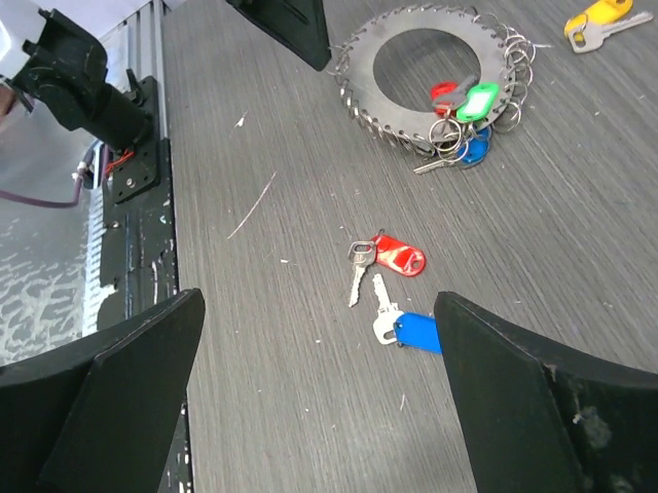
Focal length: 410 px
If a gradient fades the image to black at its bottom edge, which of the red-tagged key at pixel column 401, row 257 or the green-tagged key at pixel column 476, row 108 would be dimmed more?
the red-tagged key

With the picture turned half a revolution, where would the gripper lie relative to the blue-tagged key at pixel column 416, row 331, right or left?
right

